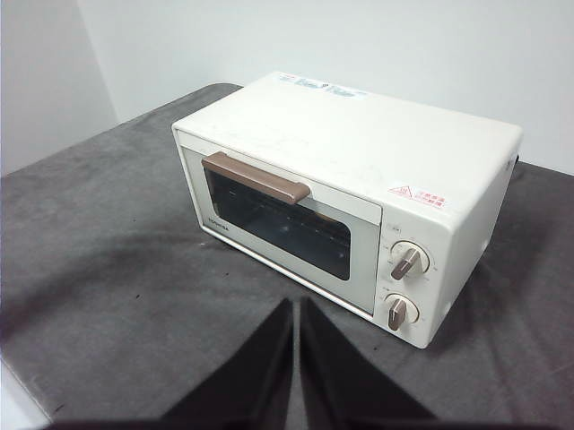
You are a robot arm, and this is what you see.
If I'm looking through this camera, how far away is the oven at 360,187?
37.9 cm from the camera.
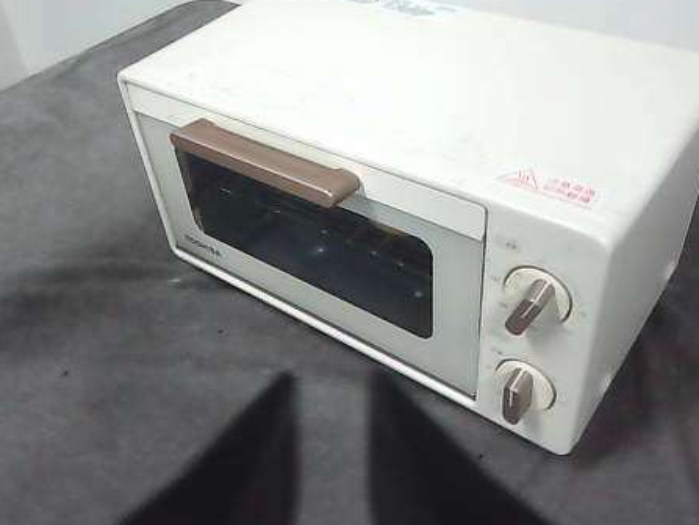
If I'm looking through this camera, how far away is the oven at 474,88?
44.5 cm from the camera.
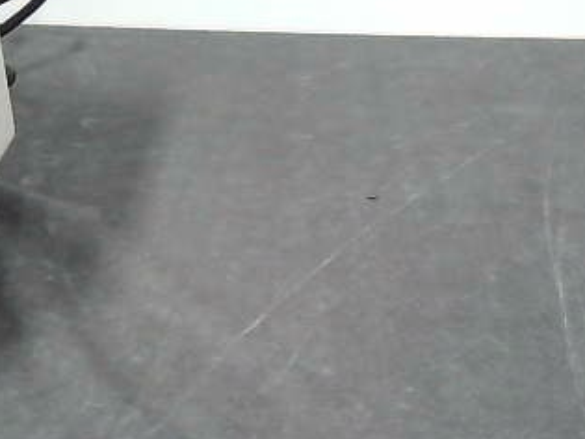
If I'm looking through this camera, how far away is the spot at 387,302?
36.9 cm from the camera.
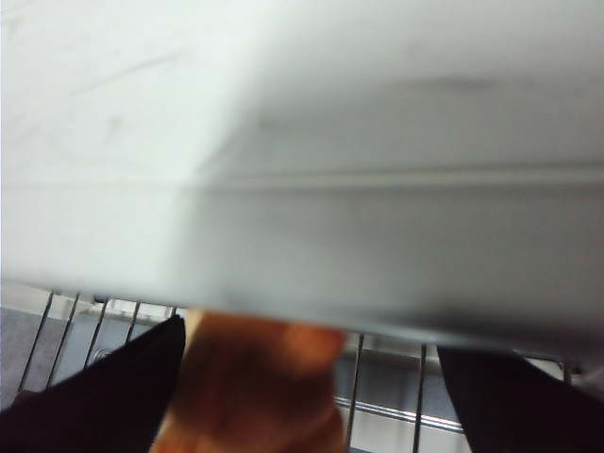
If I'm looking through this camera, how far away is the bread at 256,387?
11.7 cm from the camera.
